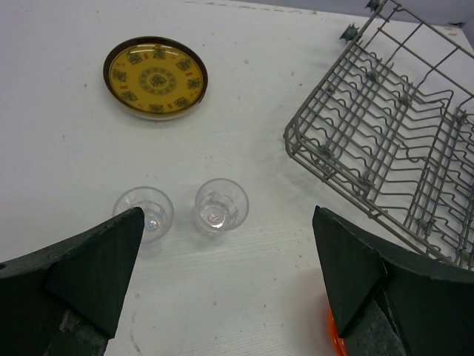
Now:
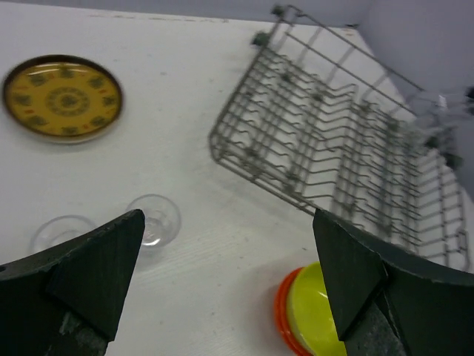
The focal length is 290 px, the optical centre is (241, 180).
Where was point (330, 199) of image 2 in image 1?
[405, 212]
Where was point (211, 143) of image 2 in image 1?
[286, 136]
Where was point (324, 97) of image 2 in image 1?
[412, 102]
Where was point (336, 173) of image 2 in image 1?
[415, 185]
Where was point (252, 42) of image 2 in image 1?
[340, 37]
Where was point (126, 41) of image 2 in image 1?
[215, 28]
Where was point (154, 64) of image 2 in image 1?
[239, 51]
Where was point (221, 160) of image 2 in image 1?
[295, 155]
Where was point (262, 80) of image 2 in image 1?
[346, 77]
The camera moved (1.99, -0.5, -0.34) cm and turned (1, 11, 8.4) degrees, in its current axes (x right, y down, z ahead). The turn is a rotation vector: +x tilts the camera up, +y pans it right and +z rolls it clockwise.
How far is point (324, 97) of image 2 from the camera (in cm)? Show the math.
Same point in image 1: (412, 102)
Lens distortion: small
With the camera's turn undone = (412, 102) rotated by (-1, -11, -8.4) degrees = (332, 95)
Shift in x = 332 − 324 = 8 px, too small to triangulate
Estimated depth ≈ 65.1 cm
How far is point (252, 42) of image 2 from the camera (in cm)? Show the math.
Same point in image 1: (340, 37)
Lens distortion: small
With the camera's turn undone = (340, 37) rotated by (-1, -11, -8.4) degrees = (260, 40)
Shift in x = 260 − 252 = 8 px, too small to triangulate
Estimated depth ≈ 62.1 cm
